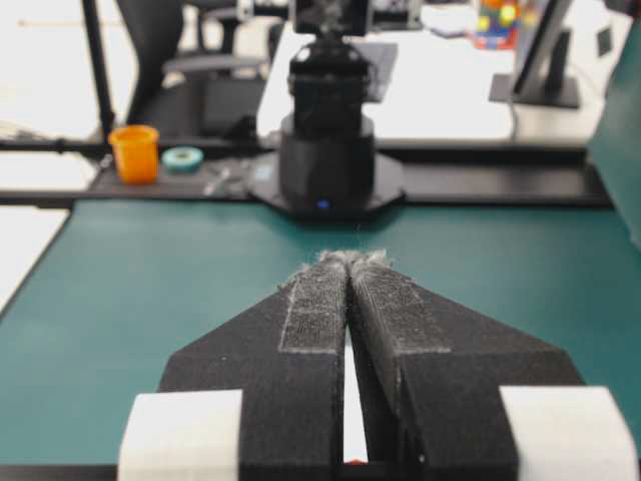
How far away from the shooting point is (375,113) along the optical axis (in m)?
1.111

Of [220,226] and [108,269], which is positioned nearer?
[108,269]

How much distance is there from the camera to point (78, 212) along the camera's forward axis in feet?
2.573

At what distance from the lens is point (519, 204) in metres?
0.830

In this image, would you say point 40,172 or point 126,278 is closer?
point 126,278

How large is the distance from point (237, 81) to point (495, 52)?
31.26 inches

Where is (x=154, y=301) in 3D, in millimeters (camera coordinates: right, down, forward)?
(-158, 50, 637)

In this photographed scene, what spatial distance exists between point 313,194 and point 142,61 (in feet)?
3.656

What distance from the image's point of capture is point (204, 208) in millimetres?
802

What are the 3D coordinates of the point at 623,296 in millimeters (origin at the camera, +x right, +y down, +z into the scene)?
(315, 47, 668)

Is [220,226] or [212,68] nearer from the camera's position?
[220,226]

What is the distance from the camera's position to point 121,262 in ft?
2.278

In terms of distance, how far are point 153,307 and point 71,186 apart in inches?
12.19

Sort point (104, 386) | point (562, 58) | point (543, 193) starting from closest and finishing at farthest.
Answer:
1. point (104, 386)
2. point (543, 193)
3. point (562, 58)

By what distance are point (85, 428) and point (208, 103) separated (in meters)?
1.392

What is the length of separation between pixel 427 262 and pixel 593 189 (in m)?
0.310

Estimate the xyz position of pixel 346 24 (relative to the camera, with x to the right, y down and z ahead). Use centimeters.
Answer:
(3.0, -22.7, 65.5)

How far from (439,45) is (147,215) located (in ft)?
3.242

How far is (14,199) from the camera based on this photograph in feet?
2.677

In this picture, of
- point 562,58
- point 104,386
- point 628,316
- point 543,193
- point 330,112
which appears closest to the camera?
point 104,386

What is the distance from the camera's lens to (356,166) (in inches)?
29.99

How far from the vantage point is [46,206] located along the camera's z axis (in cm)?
81.5

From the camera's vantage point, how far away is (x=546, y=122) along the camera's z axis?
3.584ft
